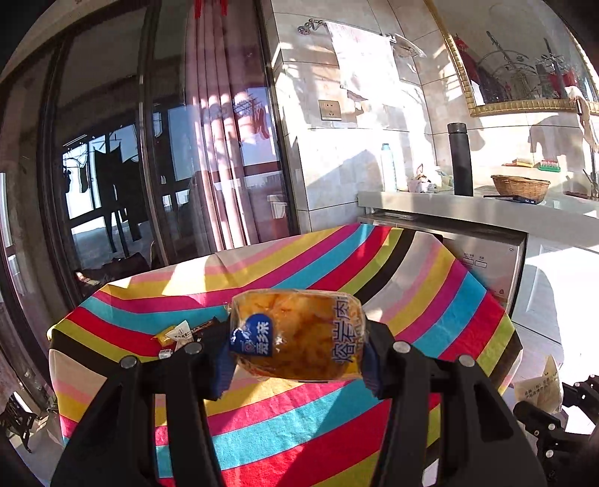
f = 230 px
Q1. Is the point at <226, 230> further back in the scene than the point at <119, 243>? (yes/no)
A1. No

Q2. Is the point at <195, 313> further back in the scene than the point at <378, 154>? (yes/no)
A2. No

Q3. Is the point at <103, 251> further back in the scene than the point at <150, 197>? (yes/no)
A3. Yes

Q4. Compute the norm of the vector from the point at <378, 154> to the point at <103, 251>. Measure in cm. Round it. Tell me briefly.
A4. Roughly 219 centimeters in a straight line.

Q5. Please report the distance between the lens and the point at <143, 310>. Measure in cm. Round it. Tell me briefly.
A5. 50 centimeters, roughly.

Q6. Judging from the image, how far is the point at <195, 313> from the point at <150, 197>, in cm? Round it. Tell me briefly.
A6. Close to 45 centimeters.

